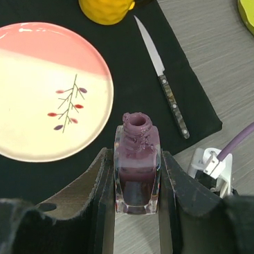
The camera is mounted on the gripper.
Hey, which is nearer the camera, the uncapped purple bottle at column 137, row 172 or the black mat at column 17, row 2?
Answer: The uncapped purple bottle
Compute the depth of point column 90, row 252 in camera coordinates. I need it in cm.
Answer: About 6.7 centimetres
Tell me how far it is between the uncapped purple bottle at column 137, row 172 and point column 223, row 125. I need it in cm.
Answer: About 40.8 centimetres
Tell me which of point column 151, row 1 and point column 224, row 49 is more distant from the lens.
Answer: Point column 224, row 49
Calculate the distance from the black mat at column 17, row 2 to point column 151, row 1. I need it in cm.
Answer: About 21.3 centimetres
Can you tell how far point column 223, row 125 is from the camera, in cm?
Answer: About 48.4 centimetres
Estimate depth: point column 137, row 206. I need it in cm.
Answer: About 12.7 centimetres
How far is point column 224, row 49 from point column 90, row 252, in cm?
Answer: About 53.1 centimetres
